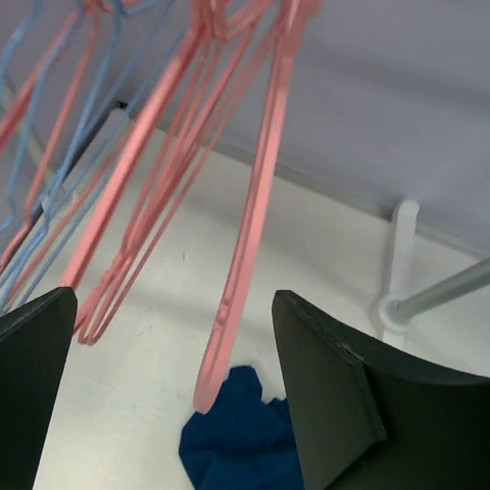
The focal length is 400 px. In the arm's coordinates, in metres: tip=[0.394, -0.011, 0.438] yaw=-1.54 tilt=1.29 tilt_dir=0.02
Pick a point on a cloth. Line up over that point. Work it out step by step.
Cloth: pixel (237, 446)
Where the gripper would land: (164, 386)
Offset right in the picture ~ 0.090 m
Offset up in the picture ~ -0.072 m
Picture right, in the arm's axes = (cos(yaw), sin(yaw)) = (cos(-1.54), sin(-1.54)) = (0.031, -1.000)
Picture up, in the arm's axes = (-sin(yaw), cos(yaw)) = (1.000, 0.031)
Move = offset right * picture right + offset up * picture up = 0.090 * (0.031, -1.000) + (-0.072) * (1.000, 0.031) = (-0.069, -0.092) m
Goal = tip + move = (0.394, -0.011) + (-0.069, -0.092) = (0.325, -0.103) m
Length of the move = sqrt((-0.069)**2 + (-0.092)**2) = 0.115 m
Already lined up (within 0.02 m)? 0.115 >= 0.02, so no
